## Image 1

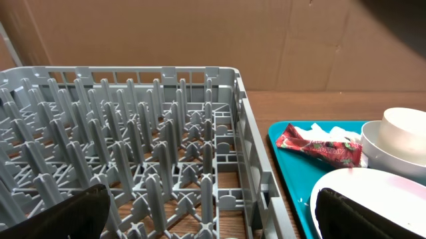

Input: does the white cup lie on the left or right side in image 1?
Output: Right
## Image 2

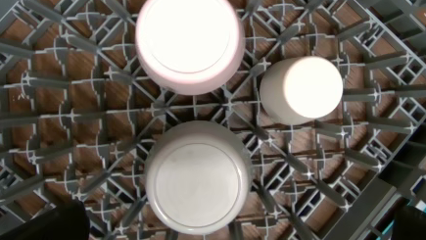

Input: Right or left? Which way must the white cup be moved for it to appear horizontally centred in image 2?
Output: Left
